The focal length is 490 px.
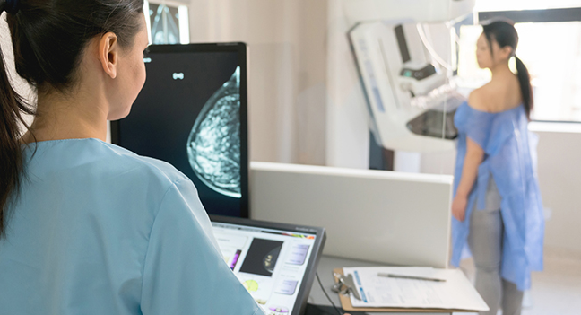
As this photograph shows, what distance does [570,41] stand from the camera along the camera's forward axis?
11.2 ft

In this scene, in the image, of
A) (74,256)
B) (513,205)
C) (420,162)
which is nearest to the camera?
(74,256)

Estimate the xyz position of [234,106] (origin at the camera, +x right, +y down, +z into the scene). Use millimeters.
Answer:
(-130, -118, 1122)

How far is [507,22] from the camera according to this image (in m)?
2.21

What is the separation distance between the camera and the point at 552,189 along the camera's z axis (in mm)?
3282

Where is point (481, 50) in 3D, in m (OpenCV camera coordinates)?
(0.85, -0.48, 2.23)

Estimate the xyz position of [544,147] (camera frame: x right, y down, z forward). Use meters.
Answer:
(1.66, -0.06, 3.28)

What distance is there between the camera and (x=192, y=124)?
46.2 inches

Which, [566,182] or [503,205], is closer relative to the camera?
[503,205]

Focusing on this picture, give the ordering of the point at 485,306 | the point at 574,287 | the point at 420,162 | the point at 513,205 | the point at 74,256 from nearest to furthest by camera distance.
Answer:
1. the point at 74,256
2. the point at 485,306
3. the point at 420,162
4. the point at 513,205
5. the point at 574,287

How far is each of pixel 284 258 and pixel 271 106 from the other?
67cm

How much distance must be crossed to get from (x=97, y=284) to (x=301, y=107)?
110cm

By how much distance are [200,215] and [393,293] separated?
0.67m

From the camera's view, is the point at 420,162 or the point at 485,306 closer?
the point at 485,306

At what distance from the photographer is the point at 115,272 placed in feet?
1.75

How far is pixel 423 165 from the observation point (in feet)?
4.47

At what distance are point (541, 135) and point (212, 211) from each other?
9.09 feet

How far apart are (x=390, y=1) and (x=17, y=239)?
3.85ft

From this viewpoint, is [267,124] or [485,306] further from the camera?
[267,124]

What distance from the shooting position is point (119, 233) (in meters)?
0.54

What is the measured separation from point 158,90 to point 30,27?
63 cm

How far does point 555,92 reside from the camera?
3517 millimetres

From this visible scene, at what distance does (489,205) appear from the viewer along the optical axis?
87.3 inches
